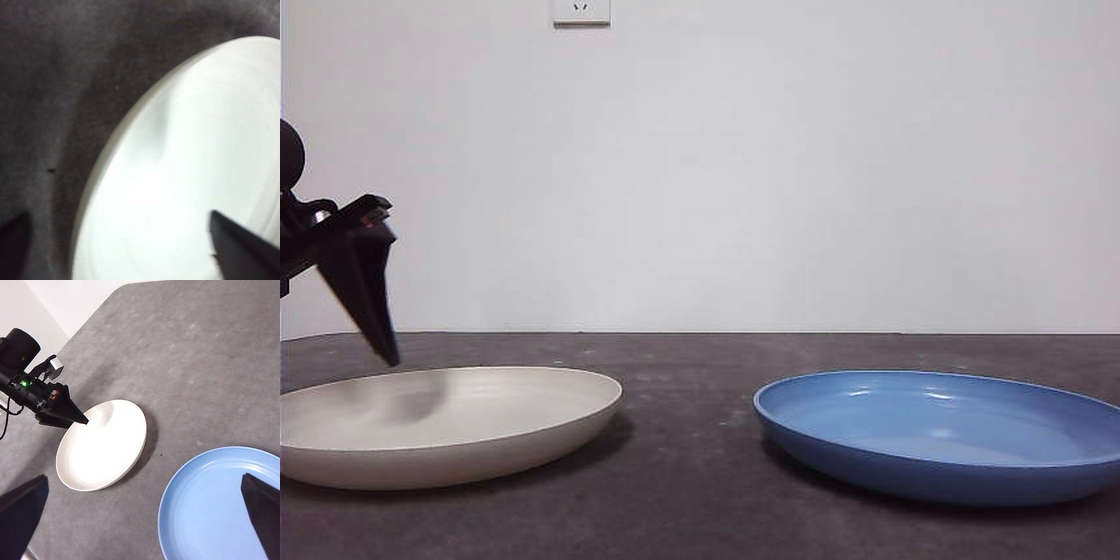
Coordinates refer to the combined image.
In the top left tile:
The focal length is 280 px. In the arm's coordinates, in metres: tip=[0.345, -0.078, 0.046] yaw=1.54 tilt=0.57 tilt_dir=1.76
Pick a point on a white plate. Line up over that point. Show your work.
White plate: at (210, 163)
Where the gripper would land: (103, 204)
Gap right in the picture ≈ 0.077 m
Gap up in the picture ≈ 0.007 m
Picture right, in the arm's axes = (cos(yaw), sin(yaw)) = (cos(1.54), sin(1.54)) = (0.031, 1.000)
Picture up, in the arm's axes = (-sin(yaw), cos(yaw)) = (-1.000, 0.031)
Move = gap right · picture right + gap up · picture up = 0.077 · (0.031, 1.000) + 0.007 · (-1.000, 0.031) = (-0.005, 0.077) m
Target = tip + move = (0.345, -0.078) + (-0.005, 0.077) = (0.340, -0.001) m
Length of the move = √((-0.005)² + 0.077²) = 0.077 m
Already lined up (within 0.02 m)? 0.077 ≥ 0.02, so no
